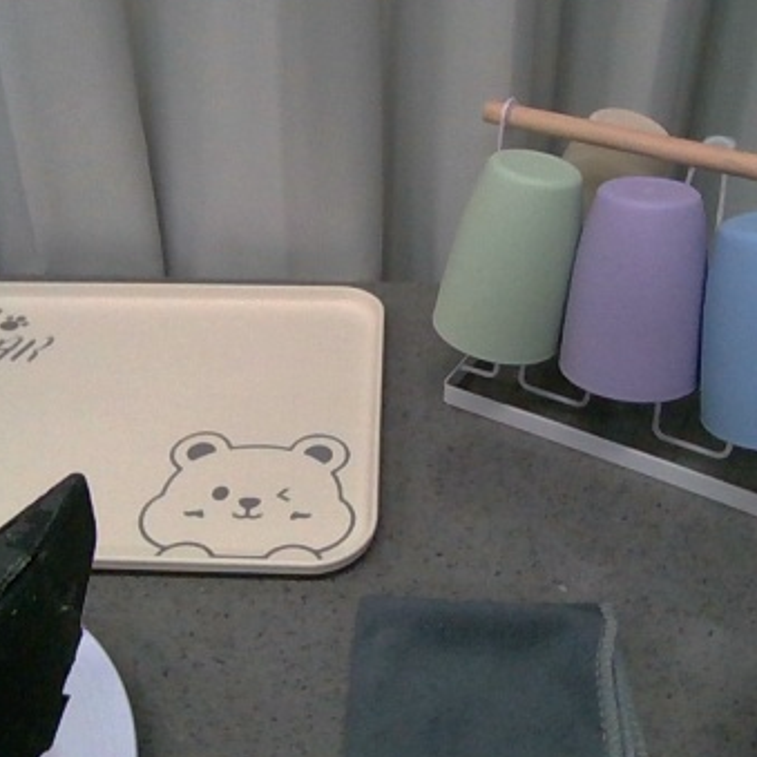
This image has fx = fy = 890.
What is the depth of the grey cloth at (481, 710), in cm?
38.0
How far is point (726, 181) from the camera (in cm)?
49.7
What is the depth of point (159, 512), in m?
0.493
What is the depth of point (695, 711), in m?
0.388
